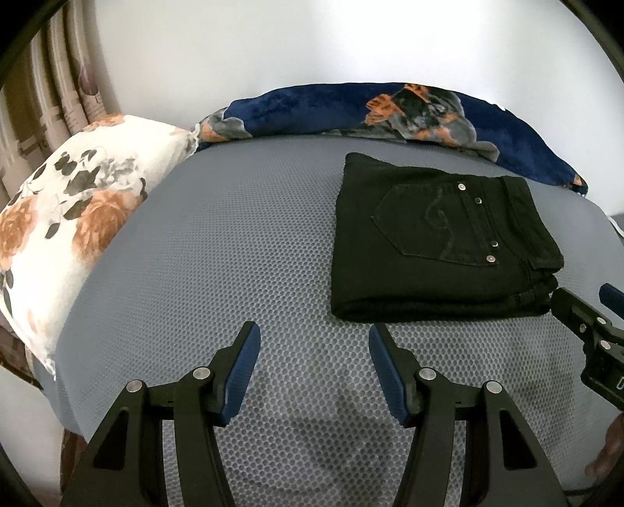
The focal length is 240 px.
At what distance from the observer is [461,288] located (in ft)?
0.572

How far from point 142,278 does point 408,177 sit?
0.339 metres

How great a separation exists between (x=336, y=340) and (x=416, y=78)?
1.728 feet

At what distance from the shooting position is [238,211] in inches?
11.33

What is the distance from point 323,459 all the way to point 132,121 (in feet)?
2.473

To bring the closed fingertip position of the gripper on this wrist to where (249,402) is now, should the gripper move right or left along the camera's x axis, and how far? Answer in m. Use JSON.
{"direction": "left", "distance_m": 0.045}

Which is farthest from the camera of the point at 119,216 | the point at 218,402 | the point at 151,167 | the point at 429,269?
the point at 151,167

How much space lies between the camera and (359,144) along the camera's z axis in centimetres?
40.1

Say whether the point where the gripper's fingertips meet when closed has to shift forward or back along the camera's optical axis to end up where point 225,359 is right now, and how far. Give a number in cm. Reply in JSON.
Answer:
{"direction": "back", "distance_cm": 4.6}

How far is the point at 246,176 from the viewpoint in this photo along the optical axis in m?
0.351

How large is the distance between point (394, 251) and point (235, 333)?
154 mm

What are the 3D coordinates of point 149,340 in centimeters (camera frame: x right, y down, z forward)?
(-15.4, 7.3, 18.1)

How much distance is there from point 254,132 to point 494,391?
0.537m

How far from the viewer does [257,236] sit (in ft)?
0.832

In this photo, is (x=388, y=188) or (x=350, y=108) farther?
(x=350, y=108)

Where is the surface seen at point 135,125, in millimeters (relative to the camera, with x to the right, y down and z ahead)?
(-444, -346, 405)

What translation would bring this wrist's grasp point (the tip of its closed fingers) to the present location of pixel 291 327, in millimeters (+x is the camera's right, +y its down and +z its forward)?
(-16, 16, 54)

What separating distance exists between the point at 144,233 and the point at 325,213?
26.3 centimetres

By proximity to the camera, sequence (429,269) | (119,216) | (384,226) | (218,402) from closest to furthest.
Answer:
(218,402)
(429,269)
(384,226)
(119,216)

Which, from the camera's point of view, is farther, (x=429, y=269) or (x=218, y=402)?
(x=429, y=269)

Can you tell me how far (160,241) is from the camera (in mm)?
273

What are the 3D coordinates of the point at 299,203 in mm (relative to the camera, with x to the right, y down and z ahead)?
(-15, -72, 285)

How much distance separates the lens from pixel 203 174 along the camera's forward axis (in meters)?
0.385

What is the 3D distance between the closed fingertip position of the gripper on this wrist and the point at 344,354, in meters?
0.056

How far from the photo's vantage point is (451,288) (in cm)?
17.6

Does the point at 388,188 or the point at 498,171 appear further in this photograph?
the point at 498,171

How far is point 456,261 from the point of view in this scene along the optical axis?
19.1 cm
